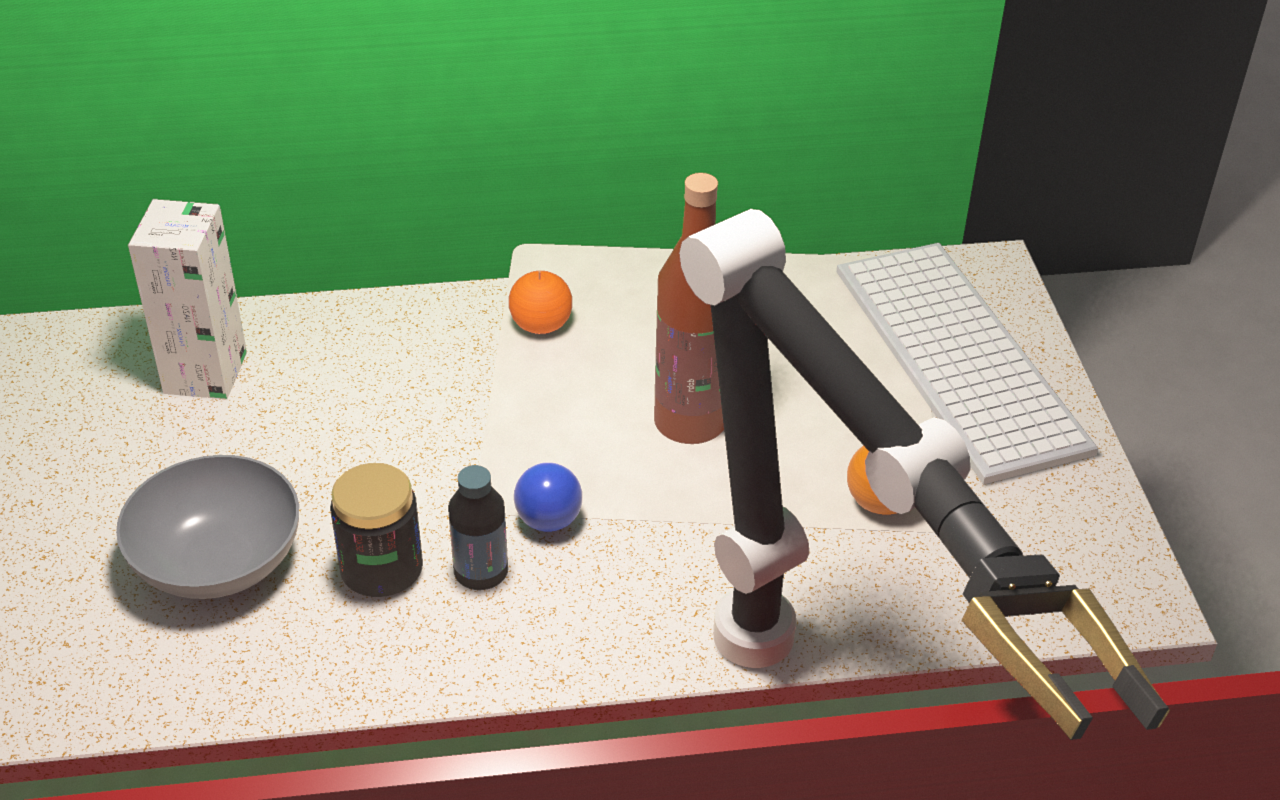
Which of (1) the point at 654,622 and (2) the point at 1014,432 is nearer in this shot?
(1) the point at 654,622

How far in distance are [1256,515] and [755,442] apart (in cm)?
151.3

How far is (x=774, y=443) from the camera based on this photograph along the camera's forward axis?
143.2 cm

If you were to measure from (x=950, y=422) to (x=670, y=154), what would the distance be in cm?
56.6

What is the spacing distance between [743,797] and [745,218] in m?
0.439

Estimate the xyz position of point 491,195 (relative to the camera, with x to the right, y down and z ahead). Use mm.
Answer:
(-185, -255, 2151)

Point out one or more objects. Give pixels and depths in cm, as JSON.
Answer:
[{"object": "bottle", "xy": [478, 531], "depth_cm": 157.0}, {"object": "box", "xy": [189, 298], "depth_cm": 171.9}]

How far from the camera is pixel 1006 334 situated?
1.883 m

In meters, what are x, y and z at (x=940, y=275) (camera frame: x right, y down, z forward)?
(0.340, -0.141, 1.952)

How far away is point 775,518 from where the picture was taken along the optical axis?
4.810ft

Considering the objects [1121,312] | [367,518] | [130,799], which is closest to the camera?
[130,799]

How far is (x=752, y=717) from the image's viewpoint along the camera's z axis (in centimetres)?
236.6

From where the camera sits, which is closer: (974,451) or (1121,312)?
(974,451)

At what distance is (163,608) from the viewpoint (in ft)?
5.260

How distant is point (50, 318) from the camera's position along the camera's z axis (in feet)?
6.242

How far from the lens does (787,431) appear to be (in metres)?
1.787

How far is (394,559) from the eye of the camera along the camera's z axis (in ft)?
5.189

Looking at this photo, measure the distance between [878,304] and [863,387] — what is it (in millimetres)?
585
